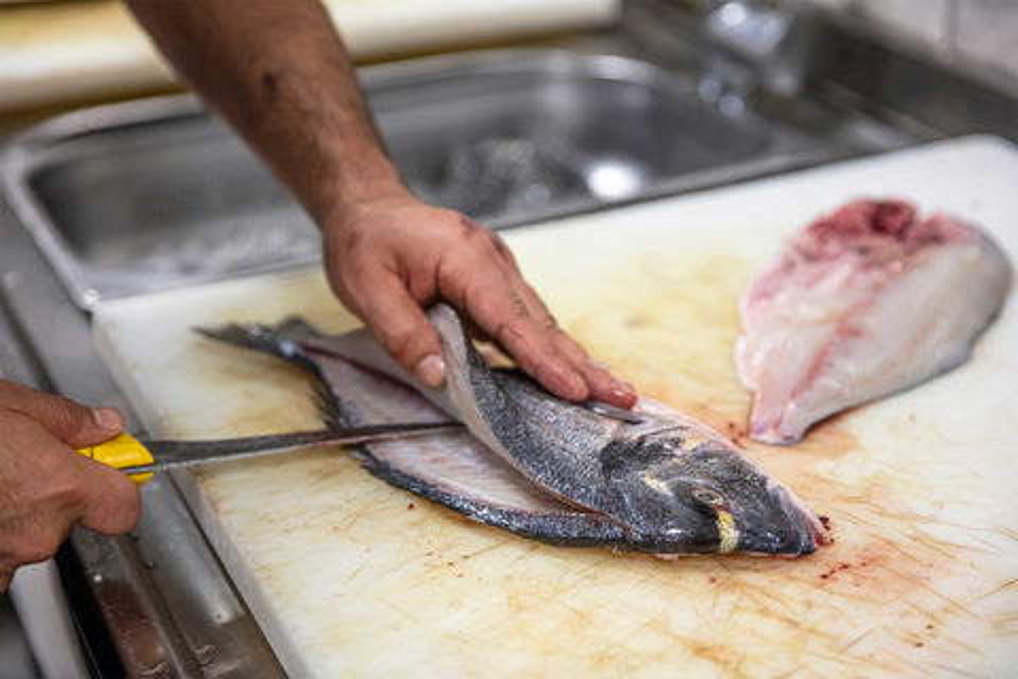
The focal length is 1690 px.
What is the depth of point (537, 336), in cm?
86.4
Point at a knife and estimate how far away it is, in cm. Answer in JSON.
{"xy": [244, 448], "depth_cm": 83.4}
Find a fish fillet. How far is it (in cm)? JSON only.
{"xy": [864, 312], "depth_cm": 94.3}
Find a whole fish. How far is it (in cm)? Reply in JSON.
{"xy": [546, 453], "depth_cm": 81.4}
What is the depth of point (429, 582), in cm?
77.9
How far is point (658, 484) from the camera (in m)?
0.794
